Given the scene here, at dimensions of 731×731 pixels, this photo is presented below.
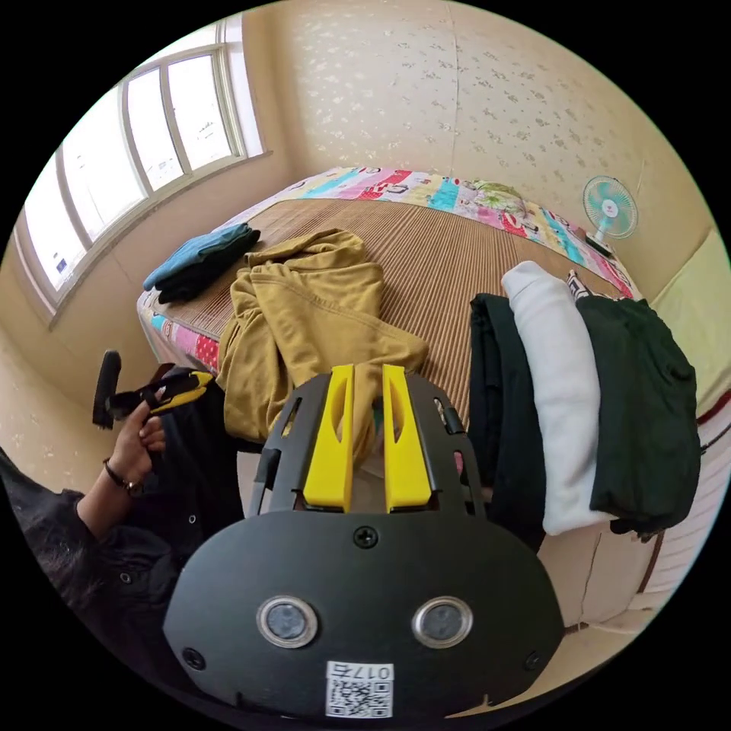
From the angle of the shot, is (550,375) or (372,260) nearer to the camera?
(550,375)

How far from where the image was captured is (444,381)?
0.305 m

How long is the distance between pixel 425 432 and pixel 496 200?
1.228m

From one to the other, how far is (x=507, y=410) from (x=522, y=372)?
52 mm

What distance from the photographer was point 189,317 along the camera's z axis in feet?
1.352

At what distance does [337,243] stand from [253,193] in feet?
4.210

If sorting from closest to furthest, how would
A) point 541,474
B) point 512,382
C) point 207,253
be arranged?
point 541,474 < point 512,382 < point 207,253

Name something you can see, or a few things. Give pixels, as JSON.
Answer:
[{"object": "small fan", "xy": [609, 205]}]

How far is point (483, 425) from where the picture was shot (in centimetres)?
24.4

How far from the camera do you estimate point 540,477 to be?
6.19 inches

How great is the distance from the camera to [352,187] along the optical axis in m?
0.817

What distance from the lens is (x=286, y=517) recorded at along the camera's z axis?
0.047 m

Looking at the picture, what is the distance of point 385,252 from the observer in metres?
0.482

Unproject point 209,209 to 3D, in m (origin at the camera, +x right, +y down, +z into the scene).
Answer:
(-0.979, -1.012, 0.875)

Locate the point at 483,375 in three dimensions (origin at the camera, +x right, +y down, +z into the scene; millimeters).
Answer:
(168, 5, 279)

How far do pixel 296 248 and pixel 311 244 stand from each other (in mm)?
39

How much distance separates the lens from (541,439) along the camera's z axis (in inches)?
6.92

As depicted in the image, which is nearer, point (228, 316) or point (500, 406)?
point (500, 406)
